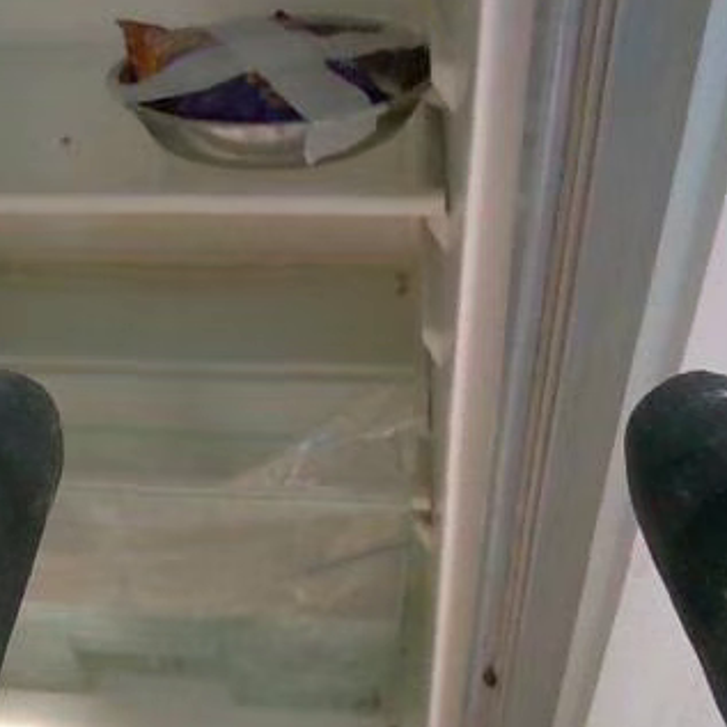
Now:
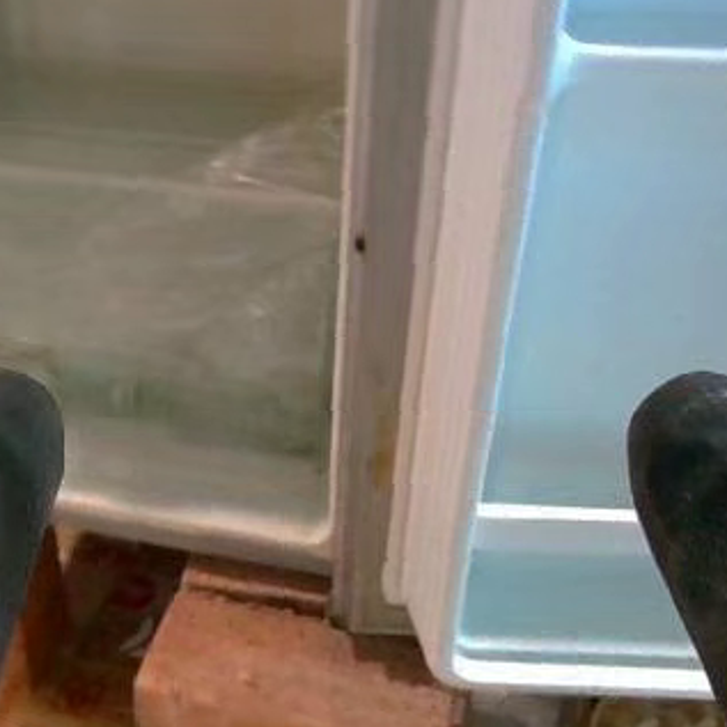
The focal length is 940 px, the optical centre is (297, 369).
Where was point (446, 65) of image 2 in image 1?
[614, 524]
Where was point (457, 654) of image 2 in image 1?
out of view
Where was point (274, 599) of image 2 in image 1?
out of view
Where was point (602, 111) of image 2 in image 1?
out of view
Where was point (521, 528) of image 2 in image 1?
out of view
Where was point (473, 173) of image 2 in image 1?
[670, 672]
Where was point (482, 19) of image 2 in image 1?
hidden
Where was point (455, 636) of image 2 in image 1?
out of view
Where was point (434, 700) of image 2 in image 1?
out of view
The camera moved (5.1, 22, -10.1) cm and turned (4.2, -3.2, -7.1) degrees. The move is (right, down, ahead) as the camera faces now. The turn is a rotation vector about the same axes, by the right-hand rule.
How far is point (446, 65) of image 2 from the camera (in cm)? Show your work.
In image 1: (614, 524)
Lens distortion: small
With the camera's turn undone = (614, 524) rotated by (-4.2, 3.2, 7.1) degrees = (652, 643)
Disparity in y = 643 - 65 = 578 px
Pixels from centre = 643 - 369 = 274 px
Depth = (focal length * move down - pixels from centre * move ahead) / disparity = (940 * 22 - 274 * (-10.1)) / 578 = (20680 - (-2767.4)) / 578 = 23447.4 / 578 = 40.6 cm
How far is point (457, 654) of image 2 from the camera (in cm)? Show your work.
In image 1: out of view, so can't triangulate
Depth by eye ≈ 51.3 cm
